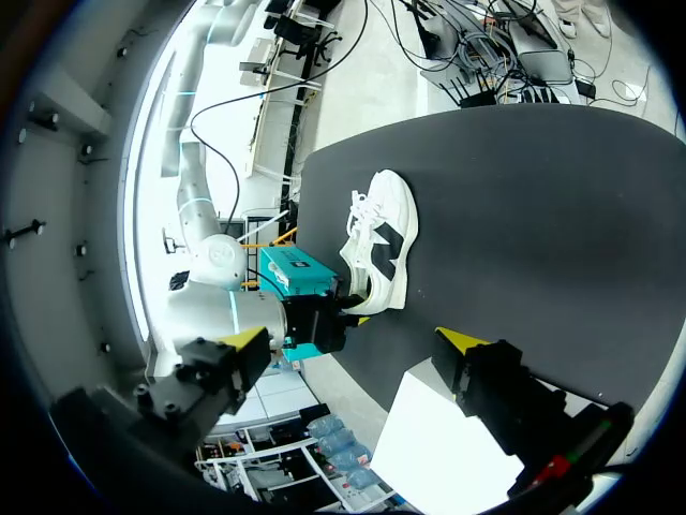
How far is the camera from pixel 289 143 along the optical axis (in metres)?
3.23

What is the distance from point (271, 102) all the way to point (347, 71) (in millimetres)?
1521

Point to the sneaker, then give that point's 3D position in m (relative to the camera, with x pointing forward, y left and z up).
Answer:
(381, 241), at (0.405, -0.059, 0.018)

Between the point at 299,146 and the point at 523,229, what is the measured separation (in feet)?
11.14

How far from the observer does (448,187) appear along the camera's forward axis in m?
0.35

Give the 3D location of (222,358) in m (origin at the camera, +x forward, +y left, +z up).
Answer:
(0.065, 0.045, -0.038)

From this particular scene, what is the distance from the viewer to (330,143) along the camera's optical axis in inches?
90.46

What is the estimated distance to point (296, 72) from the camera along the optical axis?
280.9 centimetres

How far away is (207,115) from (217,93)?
0.40 m

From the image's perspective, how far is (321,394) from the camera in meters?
2.67

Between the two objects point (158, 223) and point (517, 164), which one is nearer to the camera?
point (517, 164)

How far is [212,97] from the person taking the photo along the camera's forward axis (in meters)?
2.32

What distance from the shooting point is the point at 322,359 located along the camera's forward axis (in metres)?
2.54

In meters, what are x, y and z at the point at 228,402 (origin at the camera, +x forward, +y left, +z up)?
(0.063, 0.046, -0.058)

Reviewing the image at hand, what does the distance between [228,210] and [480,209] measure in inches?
129.55

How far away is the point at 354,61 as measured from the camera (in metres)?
1.88

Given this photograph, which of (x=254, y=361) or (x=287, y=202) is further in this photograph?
(x=287, y=202)

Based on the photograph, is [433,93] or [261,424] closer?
[433,93]
